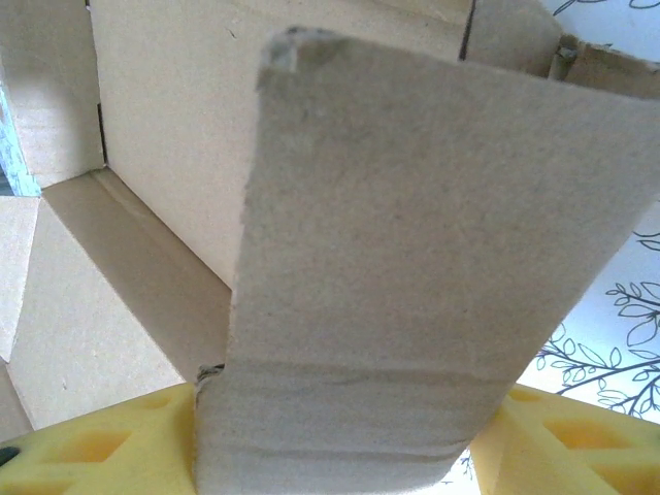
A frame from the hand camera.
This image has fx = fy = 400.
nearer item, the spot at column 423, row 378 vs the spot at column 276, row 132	the spot at column 276, row 132
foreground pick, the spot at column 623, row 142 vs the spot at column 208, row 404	the spot at column 623, row 142
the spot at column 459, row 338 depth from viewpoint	6 cm
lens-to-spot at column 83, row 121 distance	28 cm
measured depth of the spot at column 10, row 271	31 cm
